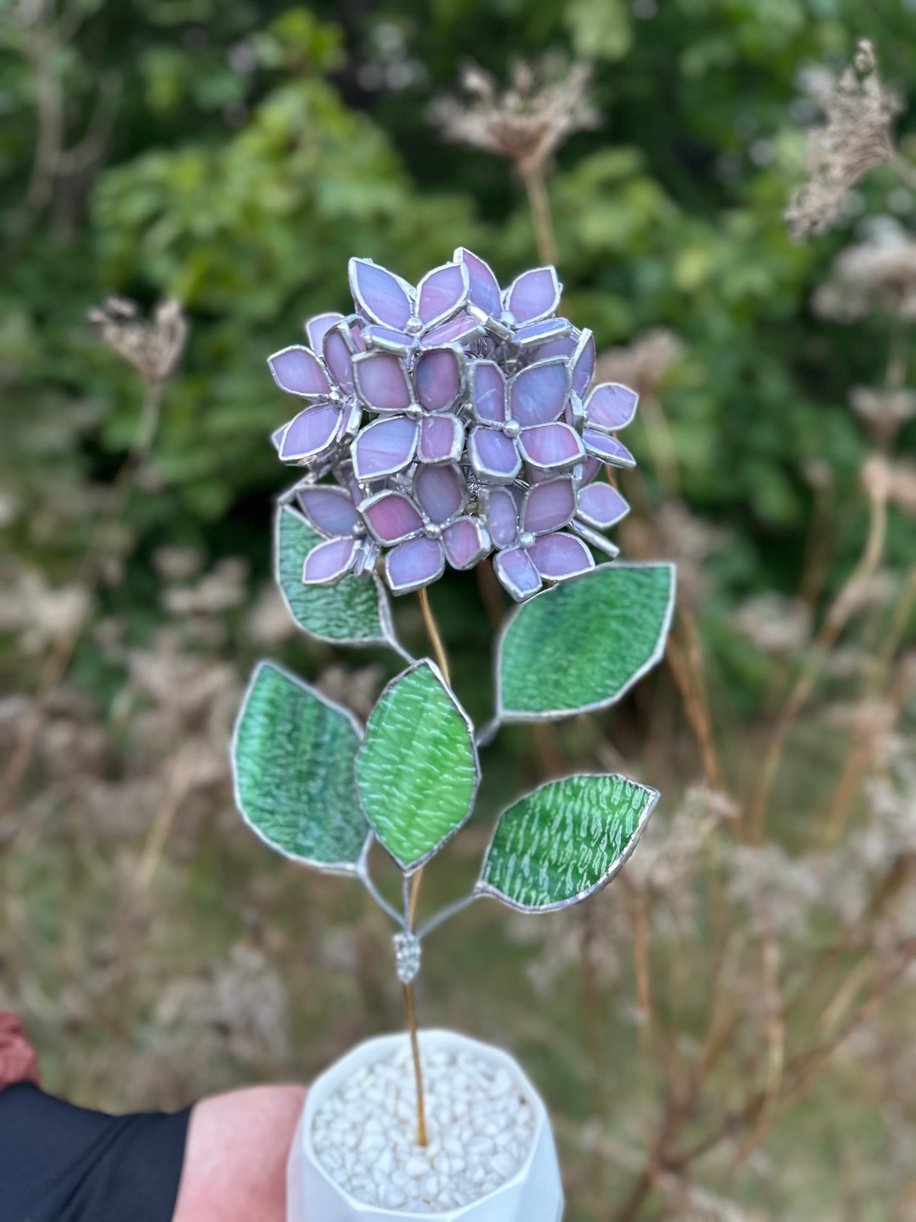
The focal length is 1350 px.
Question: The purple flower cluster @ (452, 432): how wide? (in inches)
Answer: I'd put it at 4.2 inches.

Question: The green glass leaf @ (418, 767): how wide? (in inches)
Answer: I'd put it at 1.6 inches.

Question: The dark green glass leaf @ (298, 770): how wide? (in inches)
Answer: I'd put it at 1.8 inches.

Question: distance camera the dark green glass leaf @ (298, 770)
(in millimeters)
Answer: That's 489 millimeters.

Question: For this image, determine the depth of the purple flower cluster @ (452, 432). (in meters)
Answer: The depth is 0.414 meters.

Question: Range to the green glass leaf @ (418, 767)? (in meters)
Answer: Maybe 0.440 meters.

